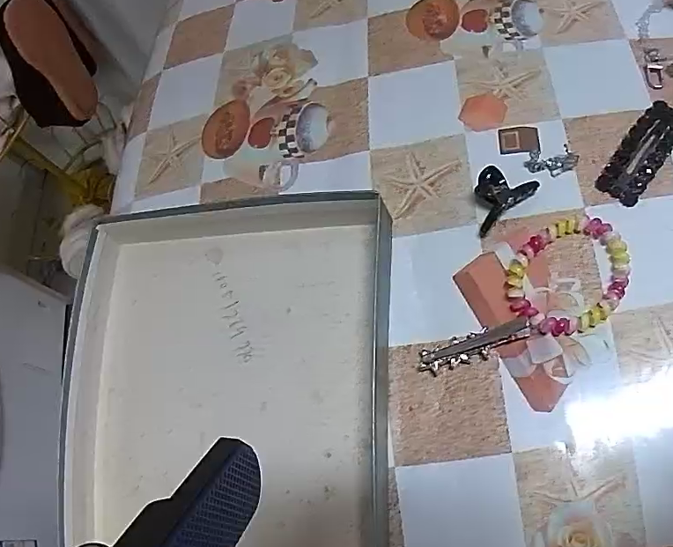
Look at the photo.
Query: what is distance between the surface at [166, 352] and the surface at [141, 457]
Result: It comes to 7.1cm.
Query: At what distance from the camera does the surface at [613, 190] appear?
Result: Its depth is about 29.1cm.
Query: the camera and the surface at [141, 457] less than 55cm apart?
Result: yes
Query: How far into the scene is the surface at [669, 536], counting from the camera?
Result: The depth is 21.9cm.
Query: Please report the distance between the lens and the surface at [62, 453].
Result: About 31.3cm.
